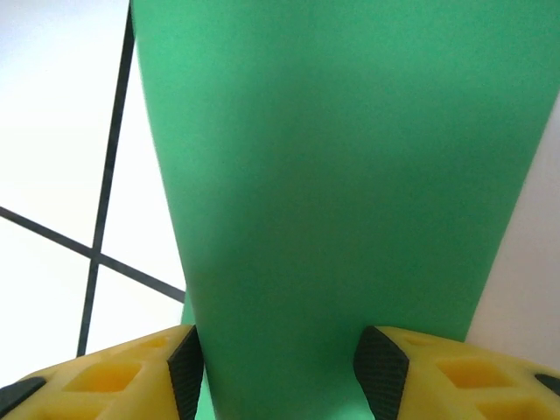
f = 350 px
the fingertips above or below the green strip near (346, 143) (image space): below
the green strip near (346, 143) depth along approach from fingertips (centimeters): 1.0
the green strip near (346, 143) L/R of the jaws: right
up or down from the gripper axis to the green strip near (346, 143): up
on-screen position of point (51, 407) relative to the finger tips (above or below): below
